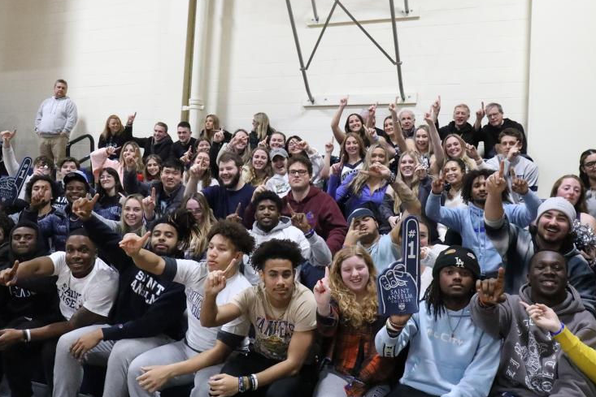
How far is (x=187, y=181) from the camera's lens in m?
5.54

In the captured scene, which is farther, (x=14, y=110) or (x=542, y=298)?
(x=14, y=110)

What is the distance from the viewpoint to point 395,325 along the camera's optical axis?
230 centimetres

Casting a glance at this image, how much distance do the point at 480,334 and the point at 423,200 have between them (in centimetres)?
199

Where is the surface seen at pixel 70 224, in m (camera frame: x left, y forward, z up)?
(1.75, 4.54, -0.20)

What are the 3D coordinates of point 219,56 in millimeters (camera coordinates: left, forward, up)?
(1028, 7723, 1856)

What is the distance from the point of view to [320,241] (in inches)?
133

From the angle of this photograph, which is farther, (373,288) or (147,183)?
(147,183)

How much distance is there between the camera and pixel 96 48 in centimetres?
852

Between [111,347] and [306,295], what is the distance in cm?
113

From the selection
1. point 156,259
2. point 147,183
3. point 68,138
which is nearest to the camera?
point 156,259

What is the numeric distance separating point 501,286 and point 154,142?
18.1ft

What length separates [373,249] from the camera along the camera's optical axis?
10.7 ft

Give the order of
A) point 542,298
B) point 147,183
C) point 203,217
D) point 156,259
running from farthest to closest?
point 147,183 → point 203,217 → point 156,259 → point 542,298

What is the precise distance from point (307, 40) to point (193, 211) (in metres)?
3.94

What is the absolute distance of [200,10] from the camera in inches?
304

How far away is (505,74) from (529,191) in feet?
11.8

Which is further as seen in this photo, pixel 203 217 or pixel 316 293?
pixel 203 217

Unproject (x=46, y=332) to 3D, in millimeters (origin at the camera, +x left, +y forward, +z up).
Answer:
(1319, 3100, -705)

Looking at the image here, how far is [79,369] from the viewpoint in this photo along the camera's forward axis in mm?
2959

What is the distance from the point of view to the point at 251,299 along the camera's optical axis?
8.85 feet

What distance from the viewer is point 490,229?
120 inches

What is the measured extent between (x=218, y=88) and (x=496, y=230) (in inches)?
210
